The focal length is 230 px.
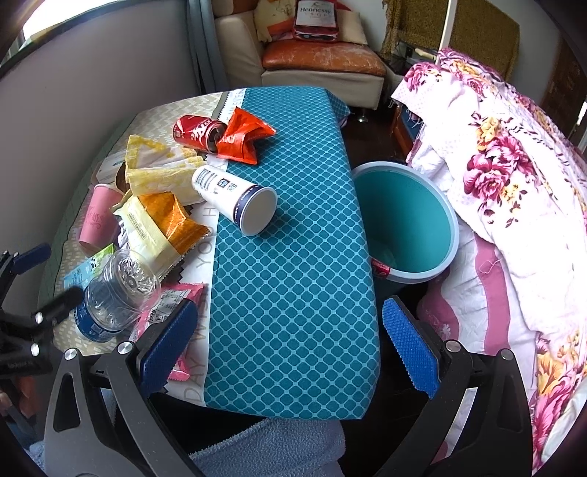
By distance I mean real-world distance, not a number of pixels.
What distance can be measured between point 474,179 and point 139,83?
105.1 centimetres

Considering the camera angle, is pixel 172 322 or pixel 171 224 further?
pixel 171 224

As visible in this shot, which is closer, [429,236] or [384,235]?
[429,236]

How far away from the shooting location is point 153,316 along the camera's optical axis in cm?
18.2

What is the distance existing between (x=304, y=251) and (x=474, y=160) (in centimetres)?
40.1

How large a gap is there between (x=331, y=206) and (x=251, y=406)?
247 mm

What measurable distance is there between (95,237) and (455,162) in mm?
679

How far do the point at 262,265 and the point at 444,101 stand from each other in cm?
60.0

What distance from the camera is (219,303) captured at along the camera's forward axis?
0.740 feet

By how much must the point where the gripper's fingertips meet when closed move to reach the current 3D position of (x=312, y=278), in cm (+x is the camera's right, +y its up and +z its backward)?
(2.3, -0.8, -10.8)

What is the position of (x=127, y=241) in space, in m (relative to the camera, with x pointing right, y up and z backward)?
(-0.195, -0.006, -0.221)

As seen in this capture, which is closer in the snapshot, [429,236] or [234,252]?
[234,252]

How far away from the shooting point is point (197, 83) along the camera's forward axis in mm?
965

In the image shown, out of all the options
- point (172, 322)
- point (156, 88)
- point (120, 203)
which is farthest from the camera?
point (156, 88)

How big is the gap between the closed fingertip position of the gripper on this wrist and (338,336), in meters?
0.11

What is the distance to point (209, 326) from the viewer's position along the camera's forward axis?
0.21m

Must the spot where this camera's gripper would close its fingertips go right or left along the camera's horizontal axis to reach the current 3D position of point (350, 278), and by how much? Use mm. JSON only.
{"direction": "right", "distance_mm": 64}

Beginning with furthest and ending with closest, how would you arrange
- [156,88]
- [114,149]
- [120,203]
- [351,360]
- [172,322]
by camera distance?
[156,88]
[114,149]
[120,203]
[351,360]
[172,322]

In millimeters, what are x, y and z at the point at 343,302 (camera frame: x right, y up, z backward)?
(56, -68, -223)

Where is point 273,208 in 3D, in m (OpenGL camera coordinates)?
(-0.019, 0.033, -0.261)

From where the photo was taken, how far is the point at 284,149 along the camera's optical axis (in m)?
0.34

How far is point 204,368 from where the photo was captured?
0.613ft

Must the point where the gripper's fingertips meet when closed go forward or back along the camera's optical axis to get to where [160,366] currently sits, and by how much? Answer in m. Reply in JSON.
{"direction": "back", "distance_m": 0.062}

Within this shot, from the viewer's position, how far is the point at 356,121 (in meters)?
1.23

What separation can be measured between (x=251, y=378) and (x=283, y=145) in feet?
1.08

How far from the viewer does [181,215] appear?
240 mm

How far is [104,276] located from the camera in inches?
6.05
